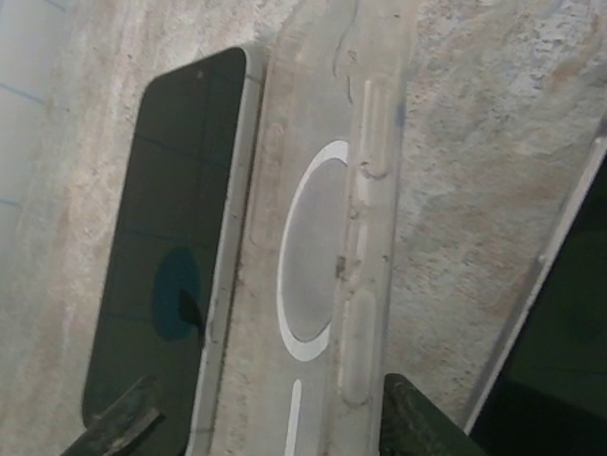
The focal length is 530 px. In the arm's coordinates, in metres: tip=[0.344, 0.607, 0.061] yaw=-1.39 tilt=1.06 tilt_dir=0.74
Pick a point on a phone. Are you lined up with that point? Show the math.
Phone: at (176, 245)
Where the gripper would land if lowered straight down: (403, 408)
Error right in the image: about -0.078 m
Error up in the image: about 0.056 m
Image right, in the arm's axes = (cos(yaw), sin(yaw)) = (cos(-1.39), sin(-1.39)) = (0.180, -0.984)
Image up, in the arm's axes = (-sin(yaw), cos(yaw)) = (0.984, 0.180)
Move = error right * image right + error up * image up = -0.078 * (0.180, -0.984) + 0.056 * (0.984, 0.180) = (0.041, 0.087) m
Target = tip + move = (0.344, 0.607) + (0.041, 0.087) = (0.385, 0.694) m
Distance to move = sqrt(0.041^2 + 0.087^2) = 0.096 m
Lined up (within 0.02 m)? 0.096 >= 0.02, so no
